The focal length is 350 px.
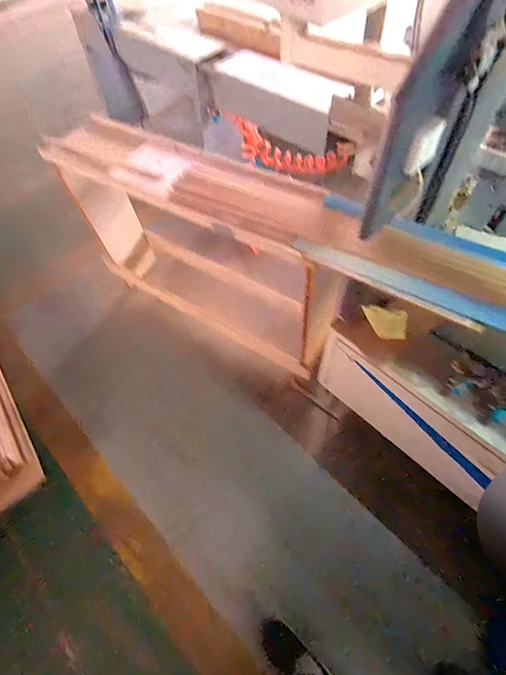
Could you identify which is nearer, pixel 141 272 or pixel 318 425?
pixel 318 425

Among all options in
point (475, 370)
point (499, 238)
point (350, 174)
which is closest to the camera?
point (475, 370)

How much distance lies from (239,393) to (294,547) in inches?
24.17

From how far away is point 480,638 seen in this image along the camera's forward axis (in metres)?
0.995

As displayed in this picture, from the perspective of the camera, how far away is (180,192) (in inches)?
41.50

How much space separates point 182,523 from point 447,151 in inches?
55.79

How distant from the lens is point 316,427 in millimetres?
1485

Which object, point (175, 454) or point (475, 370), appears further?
point (175, 454)

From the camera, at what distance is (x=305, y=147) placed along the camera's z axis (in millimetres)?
1424

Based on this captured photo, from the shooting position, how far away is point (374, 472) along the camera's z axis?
1.392 m

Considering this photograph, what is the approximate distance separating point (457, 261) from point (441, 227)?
1.263 feet

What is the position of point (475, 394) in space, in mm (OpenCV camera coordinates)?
(584, 150, 911)

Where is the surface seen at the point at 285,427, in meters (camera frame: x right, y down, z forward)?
(0.140, 0.390, 1.509)

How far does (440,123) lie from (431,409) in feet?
2.272

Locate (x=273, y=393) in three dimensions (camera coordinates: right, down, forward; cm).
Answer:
(9.0, 24.3, 151.7)

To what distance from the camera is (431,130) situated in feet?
2.308

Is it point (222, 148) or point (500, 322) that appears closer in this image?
point (500, 322)

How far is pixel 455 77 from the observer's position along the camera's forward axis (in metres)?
0.623

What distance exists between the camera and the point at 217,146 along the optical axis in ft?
5.988

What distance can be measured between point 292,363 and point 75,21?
2315 millimetres

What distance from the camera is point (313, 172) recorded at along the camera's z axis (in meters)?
1.442

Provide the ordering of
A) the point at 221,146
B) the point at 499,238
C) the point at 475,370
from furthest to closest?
the point at 221,146, the point at 499,238, the point at 475,370

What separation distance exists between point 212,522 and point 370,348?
85.9 cm
